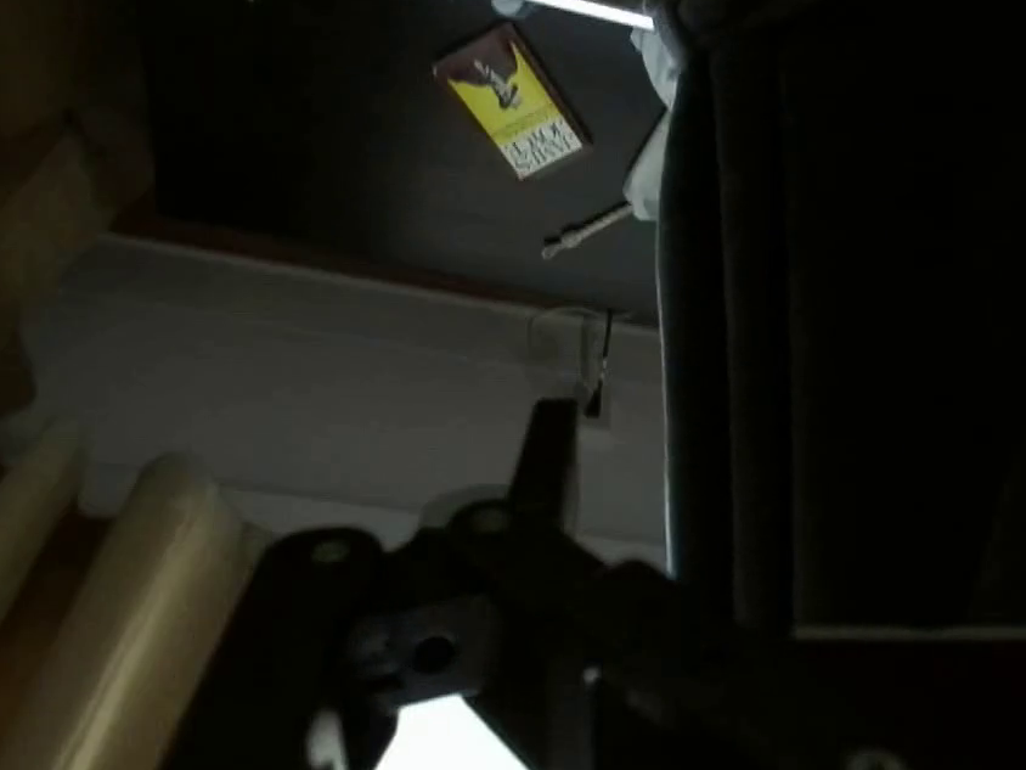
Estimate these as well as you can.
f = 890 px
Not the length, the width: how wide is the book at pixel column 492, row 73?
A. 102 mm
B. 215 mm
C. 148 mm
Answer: A.
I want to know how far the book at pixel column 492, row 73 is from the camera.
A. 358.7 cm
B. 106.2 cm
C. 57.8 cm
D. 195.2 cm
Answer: B.
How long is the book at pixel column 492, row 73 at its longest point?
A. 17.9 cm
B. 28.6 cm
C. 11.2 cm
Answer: A.
